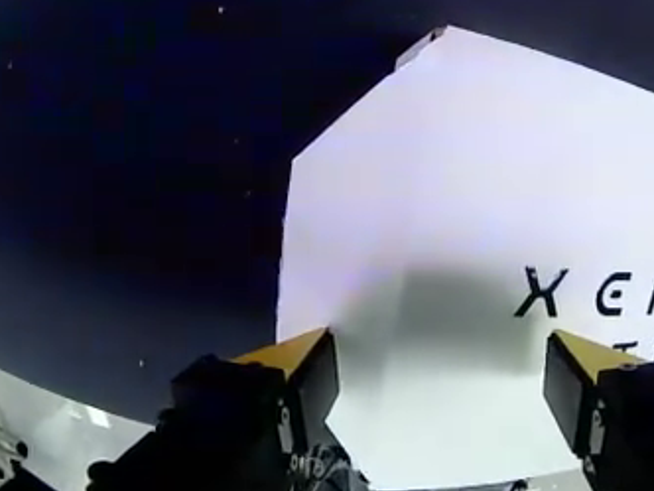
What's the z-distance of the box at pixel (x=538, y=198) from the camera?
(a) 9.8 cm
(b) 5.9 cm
(a) 9.8 cm

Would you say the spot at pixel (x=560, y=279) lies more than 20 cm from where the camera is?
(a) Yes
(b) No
(b) No

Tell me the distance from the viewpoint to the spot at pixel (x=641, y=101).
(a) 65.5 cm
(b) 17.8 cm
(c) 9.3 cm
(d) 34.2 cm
(c) 9.3 cm

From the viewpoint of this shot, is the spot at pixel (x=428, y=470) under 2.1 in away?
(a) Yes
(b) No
(b) No

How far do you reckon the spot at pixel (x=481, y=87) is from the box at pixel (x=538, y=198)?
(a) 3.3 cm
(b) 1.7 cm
(a) 3.3 cm

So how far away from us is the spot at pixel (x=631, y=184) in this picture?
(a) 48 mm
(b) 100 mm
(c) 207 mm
(b) 100 mm

